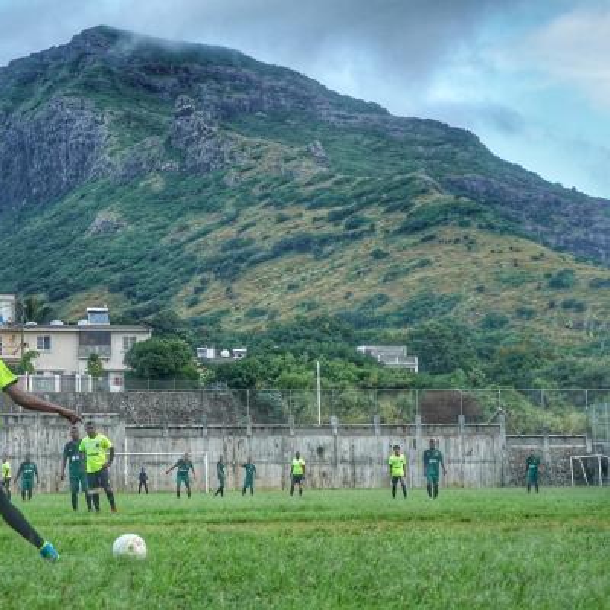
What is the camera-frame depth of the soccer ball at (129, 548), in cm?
1301.6
